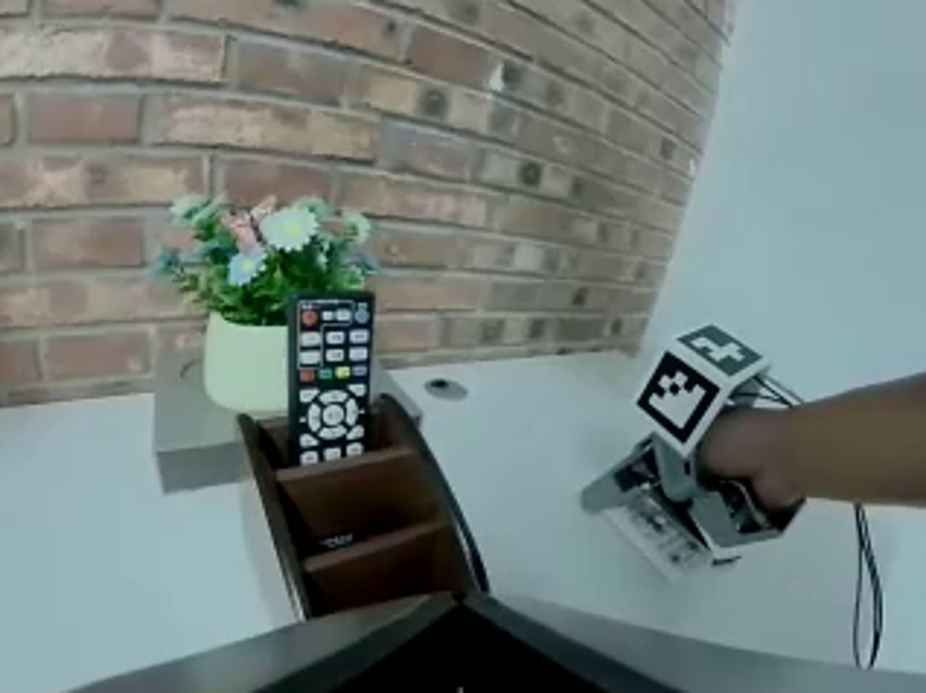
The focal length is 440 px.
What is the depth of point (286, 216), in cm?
28.8
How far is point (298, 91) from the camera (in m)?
0.382
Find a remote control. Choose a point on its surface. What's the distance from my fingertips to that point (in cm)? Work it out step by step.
Where the fingertips would meet: pixel (486, 589), depth ≈ 11.0 cm
Remote control: pixel (330, 327), depth ≈ 23.5 cm
Ahead = object depth - fingertip depth = 23.5 - 11.0 = 12.5 cm
Right of the fingertips ≈ -7.7 cm
Down from the fingertips ≈ -8.6 cm
Straight-line distance = √(ahead² + right² + down²) = √(12.5² + (-7.7)² + (-8.6)²) = 17.0 cm
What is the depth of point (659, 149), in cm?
69.8
